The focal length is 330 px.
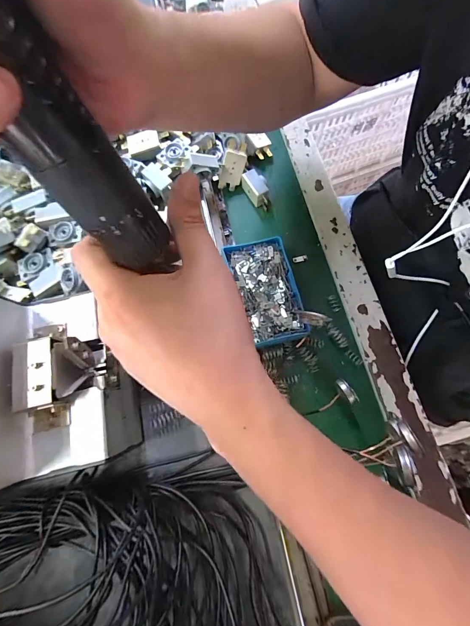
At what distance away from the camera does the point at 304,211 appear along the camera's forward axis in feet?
1.293

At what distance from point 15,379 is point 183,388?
0.454 feet

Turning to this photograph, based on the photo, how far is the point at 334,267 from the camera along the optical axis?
0.378m

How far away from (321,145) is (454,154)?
1.767ft

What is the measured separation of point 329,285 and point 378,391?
120mm

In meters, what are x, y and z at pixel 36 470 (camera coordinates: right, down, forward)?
(-0.135, 0.105, 0.241)

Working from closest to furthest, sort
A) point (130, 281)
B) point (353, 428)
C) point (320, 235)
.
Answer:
point (130, 281)
point (353, 428)
point (320, 235)

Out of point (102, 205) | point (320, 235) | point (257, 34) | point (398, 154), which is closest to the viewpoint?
point (102, 205)

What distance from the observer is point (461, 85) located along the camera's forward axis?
0.714 ft

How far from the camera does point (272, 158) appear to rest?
406 mm

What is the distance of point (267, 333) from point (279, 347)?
0.065 feet

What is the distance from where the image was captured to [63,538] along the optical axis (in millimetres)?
282

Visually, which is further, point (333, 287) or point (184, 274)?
point (333, 287)

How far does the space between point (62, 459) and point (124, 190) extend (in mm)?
197

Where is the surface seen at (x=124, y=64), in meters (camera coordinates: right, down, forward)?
(-0.048, -0.108, 0.127)

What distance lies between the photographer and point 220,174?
1.251 feet

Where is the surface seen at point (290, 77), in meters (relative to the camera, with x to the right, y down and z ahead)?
(0.047, -0.197, 0.246)

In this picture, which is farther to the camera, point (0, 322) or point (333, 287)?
point (333, 287)

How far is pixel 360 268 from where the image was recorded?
37.4 cm

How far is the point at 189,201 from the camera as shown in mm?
175

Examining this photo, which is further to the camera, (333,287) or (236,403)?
(333,287)

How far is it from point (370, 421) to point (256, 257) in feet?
0.665

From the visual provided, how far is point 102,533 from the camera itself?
25.8cm
